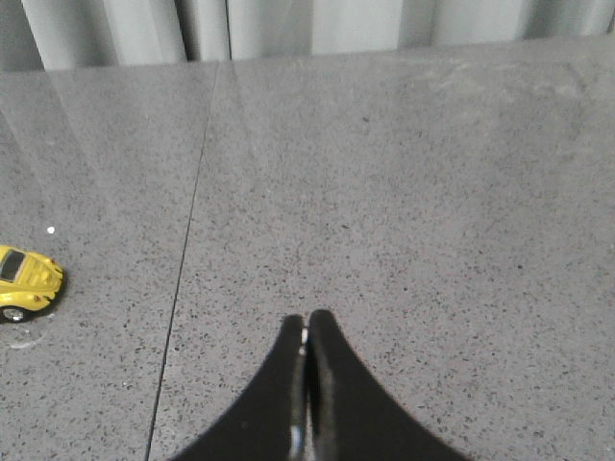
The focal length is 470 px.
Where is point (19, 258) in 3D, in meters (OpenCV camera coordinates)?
(-0.186, 0.026, 0.311)

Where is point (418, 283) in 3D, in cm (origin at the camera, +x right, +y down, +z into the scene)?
(7.7, 4.4, 32.1)

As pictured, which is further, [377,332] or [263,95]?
[263,95]

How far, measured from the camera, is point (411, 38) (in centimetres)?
65.1

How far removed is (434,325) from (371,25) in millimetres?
469

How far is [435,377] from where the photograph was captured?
0.879ft

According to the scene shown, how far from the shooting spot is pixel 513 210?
37.5 cm

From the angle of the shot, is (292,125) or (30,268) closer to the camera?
(30,268)

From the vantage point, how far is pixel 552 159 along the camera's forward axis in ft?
1.401

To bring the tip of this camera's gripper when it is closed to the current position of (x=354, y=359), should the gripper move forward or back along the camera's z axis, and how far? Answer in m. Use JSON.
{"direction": "back", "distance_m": 0.028}

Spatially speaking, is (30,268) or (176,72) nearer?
(30,268)

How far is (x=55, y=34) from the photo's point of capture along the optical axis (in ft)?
2.011

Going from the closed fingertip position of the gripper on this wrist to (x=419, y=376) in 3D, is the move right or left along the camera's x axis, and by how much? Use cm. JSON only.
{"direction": "right", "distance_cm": 6.2}

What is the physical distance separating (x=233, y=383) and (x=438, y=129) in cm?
32.8

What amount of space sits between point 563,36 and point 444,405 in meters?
0.606

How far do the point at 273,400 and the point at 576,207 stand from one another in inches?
14.67

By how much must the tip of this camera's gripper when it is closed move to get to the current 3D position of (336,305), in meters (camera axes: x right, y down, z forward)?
(0.018, 0.025, 0.193)

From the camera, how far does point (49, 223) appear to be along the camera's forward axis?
0.386 m

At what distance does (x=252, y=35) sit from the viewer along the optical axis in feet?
2.058

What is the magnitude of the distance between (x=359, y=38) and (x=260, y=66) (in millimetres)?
145

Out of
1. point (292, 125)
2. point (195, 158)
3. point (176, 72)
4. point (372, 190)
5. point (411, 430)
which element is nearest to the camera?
point (411, 430)

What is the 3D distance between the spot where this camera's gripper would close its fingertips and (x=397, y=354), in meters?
0.178

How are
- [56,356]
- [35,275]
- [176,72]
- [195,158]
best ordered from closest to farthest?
1. [56,356]
2. [35,275]
3. [195,158]
4. [176,72]

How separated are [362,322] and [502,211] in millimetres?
158

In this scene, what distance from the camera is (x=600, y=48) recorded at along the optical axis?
61.7 centimetres

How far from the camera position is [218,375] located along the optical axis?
274 millimetres

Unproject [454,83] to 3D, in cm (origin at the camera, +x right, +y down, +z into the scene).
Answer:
(17.4, -15.9, 55.5)
